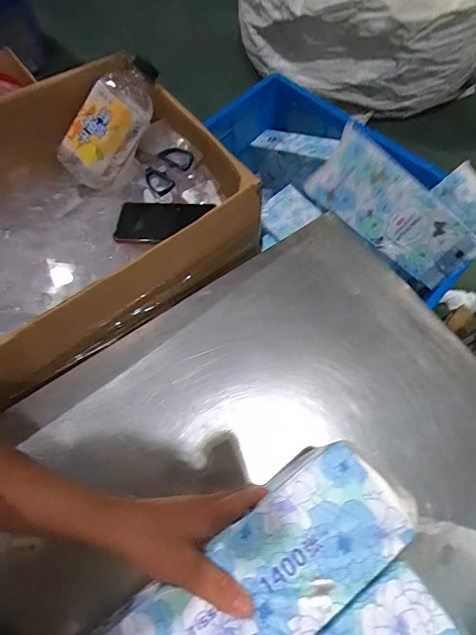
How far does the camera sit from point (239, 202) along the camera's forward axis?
1.639 feet

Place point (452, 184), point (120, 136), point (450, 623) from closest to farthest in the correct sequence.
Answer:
point (450, 623) < point (120, 136) < point (452, 184)

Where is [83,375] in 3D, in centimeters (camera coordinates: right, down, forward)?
(-19.9, 7.4, 49.3)

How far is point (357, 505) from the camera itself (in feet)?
0.983

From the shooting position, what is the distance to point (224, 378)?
0.499 m

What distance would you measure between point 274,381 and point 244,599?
253mm

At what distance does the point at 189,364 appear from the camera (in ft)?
1.657

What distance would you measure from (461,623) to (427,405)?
0.227 meters

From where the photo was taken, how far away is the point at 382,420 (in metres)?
0.472

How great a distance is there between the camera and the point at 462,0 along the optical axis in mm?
1289

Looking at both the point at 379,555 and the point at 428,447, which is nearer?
the point at 379,555

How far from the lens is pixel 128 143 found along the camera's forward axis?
0.637m

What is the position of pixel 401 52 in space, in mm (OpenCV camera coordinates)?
(597, -967, 1398)

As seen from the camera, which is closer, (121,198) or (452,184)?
(121,198)

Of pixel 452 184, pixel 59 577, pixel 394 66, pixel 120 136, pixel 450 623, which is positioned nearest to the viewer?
pixel 450 623

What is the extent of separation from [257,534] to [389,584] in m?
0.102

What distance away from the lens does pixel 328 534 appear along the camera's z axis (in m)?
0.294

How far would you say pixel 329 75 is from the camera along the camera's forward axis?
1.524m

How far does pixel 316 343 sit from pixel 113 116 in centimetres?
46.9

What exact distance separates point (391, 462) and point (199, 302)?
31.7 centimetres

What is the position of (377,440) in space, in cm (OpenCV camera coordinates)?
(16.7, 14.8, 46.1)

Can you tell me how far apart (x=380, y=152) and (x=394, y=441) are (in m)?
0.604

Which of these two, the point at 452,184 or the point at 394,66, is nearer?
the point at 452,184
